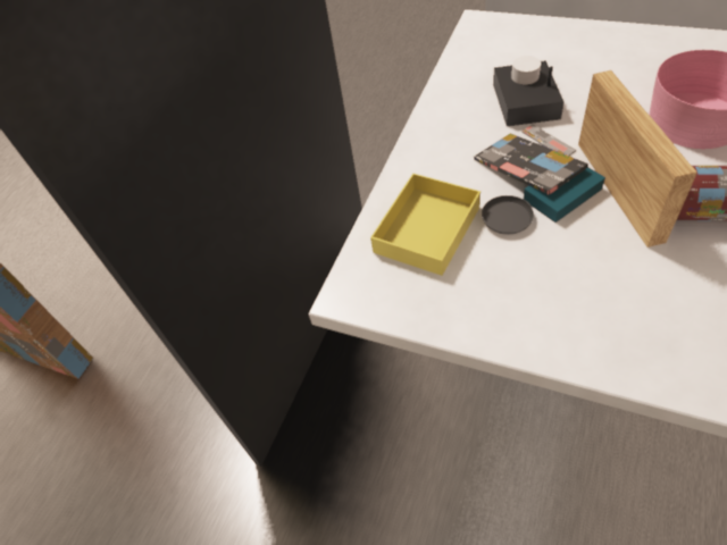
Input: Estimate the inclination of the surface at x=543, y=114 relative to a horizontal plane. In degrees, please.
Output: About 90 degrees
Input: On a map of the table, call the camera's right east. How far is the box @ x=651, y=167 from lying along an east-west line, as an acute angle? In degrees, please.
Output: About 79 degrees
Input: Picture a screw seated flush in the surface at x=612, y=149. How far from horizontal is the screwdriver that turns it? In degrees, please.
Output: About 0 degrees
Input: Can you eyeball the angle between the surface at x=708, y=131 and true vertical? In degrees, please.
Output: About 6 degrees
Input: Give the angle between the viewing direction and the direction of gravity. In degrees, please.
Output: About 38 degrees
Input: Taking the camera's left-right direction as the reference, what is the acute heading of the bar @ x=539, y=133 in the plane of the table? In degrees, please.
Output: About 53 degrees
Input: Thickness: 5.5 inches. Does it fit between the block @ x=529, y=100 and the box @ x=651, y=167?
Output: No
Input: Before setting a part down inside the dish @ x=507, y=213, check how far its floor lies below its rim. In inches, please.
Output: About 0.3 inches
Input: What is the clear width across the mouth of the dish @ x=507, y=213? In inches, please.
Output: About 2.8 inches
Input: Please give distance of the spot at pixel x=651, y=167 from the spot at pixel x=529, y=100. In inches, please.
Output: About 11.0 inches
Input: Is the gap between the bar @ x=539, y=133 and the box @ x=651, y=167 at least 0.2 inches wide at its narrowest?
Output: Yes
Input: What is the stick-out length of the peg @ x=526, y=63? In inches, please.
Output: About 1.0 inches
